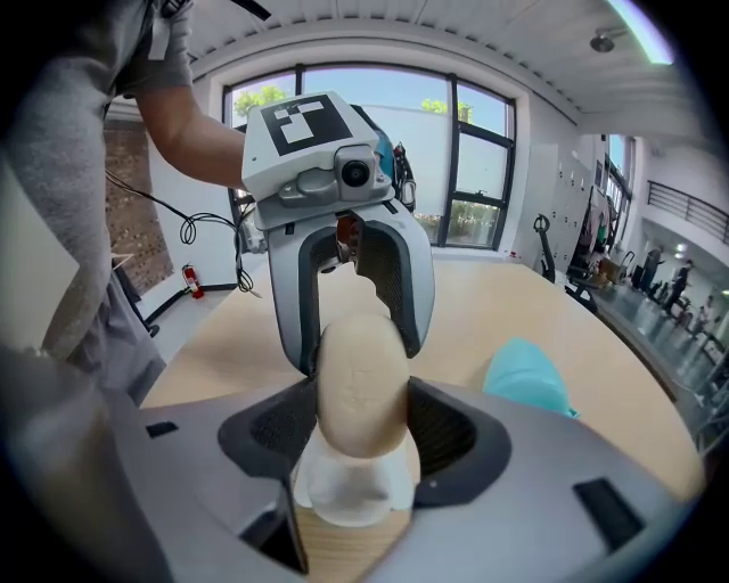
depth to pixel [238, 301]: 39.8 centimeters.
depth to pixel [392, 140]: 150.2 centimeters.
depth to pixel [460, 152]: 153.0 centimeters.
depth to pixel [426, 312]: 10.3 centimeters.
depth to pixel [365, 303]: 38.8 centimeters.
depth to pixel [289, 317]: 9.0 centimeters.
